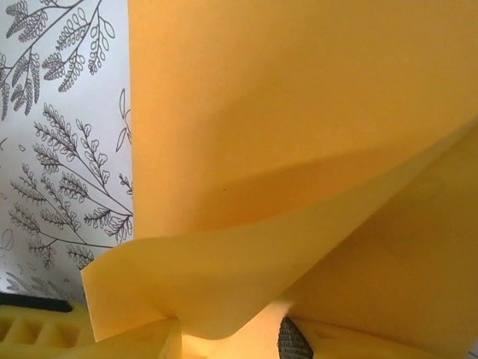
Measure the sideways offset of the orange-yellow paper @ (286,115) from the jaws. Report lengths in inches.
Around 0.4 in to the right.
